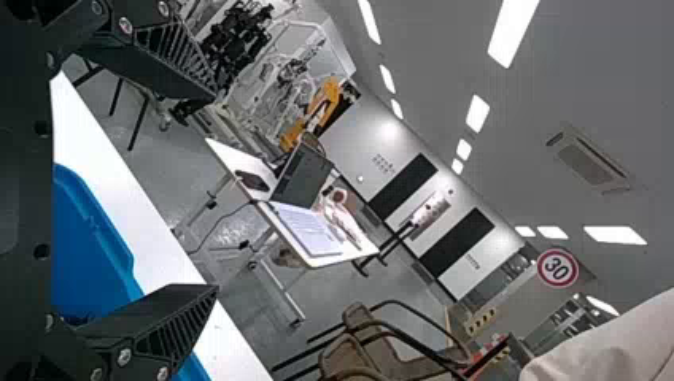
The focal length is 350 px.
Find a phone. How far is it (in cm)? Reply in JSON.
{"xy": [251, 180], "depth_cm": 120.9}
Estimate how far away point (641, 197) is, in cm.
338.8
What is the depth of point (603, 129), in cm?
305.9
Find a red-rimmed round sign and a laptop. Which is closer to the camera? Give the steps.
Red-rimmed round sign: pixel (558, 265), depth ≈ 414.9 cm
Laptop: pixel (306, 173), depth ≈ 128.5 cm
Compare the depths: 128.5 < 414.9
Answer: laptop
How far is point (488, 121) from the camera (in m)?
4.97
